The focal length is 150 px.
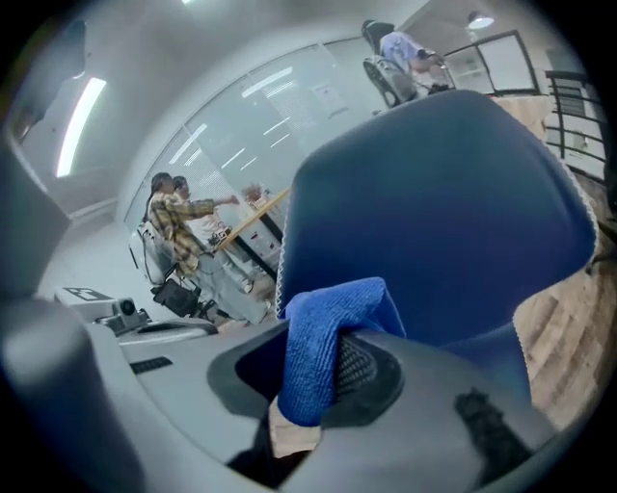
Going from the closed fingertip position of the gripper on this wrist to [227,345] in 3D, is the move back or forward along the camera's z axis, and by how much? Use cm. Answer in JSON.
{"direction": "back", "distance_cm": 3.4}

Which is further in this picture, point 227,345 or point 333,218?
point 333,218

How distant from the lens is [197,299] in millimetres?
1958

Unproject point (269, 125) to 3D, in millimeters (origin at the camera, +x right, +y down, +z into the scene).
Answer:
(-541, -1544, 1485)

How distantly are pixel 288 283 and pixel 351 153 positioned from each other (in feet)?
0.53

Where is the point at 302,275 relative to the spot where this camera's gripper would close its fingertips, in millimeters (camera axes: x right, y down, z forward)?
(-5, -19, 62)

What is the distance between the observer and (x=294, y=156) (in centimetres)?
171.3

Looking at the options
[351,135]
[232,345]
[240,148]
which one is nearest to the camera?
[232,345]

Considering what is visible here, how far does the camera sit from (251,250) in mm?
1487

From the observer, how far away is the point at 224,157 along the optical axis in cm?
155.7

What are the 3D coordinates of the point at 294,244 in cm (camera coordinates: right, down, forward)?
(-2.0, -0.3, 16.7)

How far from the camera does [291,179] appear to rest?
6.028 ft

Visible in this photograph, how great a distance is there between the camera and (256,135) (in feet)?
4.97

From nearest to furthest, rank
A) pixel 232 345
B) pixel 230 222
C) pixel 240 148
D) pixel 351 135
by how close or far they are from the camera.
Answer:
pixel 232 345 → pixel 351 135 → pixel 240 148 → pixel 230 222

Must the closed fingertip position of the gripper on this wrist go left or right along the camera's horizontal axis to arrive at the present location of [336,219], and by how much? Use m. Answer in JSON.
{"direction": "right", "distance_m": 0.033}

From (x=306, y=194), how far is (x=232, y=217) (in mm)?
2087

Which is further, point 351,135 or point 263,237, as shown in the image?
point 263,237

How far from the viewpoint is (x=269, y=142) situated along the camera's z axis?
1579mm

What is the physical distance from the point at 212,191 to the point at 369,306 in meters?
2.32

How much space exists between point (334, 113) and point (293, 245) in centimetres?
225.8

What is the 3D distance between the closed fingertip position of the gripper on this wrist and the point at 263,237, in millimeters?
2019

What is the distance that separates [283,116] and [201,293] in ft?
9.27

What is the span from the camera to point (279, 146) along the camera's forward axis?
5.337ft

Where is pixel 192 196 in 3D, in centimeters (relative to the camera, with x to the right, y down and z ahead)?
(-173.7, -72.6, 169.0)

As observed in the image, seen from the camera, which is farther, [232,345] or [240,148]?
[240,148]

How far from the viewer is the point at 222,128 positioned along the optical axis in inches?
54.52

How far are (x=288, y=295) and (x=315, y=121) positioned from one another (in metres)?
2.18
